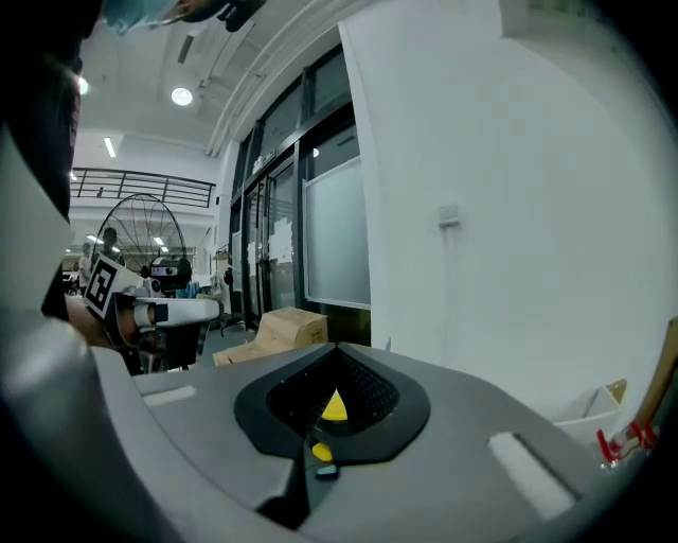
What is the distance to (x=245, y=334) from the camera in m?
2.363

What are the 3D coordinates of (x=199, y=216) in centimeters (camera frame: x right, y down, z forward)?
(-367.4, -134.3, 326.9)

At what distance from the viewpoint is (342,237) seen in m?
1.287

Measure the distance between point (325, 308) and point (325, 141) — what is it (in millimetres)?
1793

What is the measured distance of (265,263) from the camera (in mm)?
2008

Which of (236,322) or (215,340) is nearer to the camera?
(215,340)

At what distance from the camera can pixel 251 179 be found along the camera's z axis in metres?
2.218

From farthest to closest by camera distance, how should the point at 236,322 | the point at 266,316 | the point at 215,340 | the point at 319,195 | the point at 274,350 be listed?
1. the point at 236,322
2. the point at 215,340
3. the point at 319,195
4. the point at 266,316
5. the point at 274,350

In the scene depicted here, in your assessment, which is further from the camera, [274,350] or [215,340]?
[215,340]

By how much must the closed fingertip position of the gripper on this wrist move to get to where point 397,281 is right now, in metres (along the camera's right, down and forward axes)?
(0.260, 0.005, 0.580)

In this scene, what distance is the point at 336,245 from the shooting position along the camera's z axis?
1336 millimetres

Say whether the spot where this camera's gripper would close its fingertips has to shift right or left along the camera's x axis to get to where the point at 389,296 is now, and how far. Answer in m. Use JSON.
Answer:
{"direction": "right", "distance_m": 0.228}

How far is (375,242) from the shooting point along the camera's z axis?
2.398 feet

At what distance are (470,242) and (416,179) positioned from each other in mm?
346

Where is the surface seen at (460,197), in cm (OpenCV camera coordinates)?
(46.9, -27.7, 51.2)

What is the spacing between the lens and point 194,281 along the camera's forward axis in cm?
243.9

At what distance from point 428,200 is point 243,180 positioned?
335.8 centimetres

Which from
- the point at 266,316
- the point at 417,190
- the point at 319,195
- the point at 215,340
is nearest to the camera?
the point at 417,190

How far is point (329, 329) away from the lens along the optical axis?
5.451ft

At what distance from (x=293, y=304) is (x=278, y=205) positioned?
4.085 ft

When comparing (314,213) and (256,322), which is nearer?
(314,213)

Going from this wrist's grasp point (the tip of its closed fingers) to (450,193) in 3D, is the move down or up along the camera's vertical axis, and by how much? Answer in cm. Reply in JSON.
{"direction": "up", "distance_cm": 35.2}

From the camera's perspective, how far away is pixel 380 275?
0.717 m

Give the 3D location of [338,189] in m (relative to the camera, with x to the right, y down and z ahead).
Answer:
(-0.019, -0.684, 1.303)

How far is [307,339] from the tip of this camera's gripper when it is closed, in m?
0.979

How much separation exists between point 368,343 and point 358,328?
0.541 ft

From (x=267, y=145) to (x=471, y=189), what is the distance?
3135 millimetres
